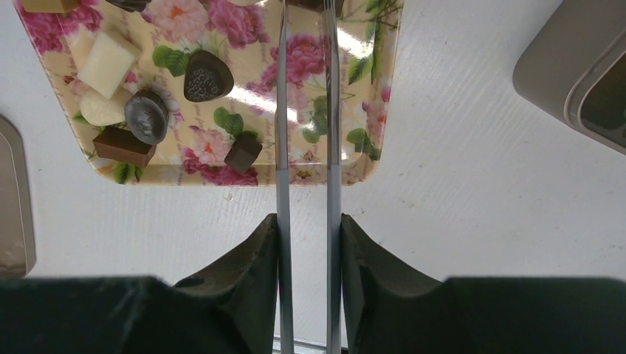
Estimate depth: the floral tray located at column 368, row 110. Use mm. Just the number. 223
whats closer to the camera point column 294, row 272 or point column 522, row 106 point column 522, row 106
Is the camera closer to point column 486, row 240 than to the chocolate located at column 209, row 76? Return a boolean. false
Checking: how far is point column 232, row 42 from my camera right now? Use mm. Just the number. 196
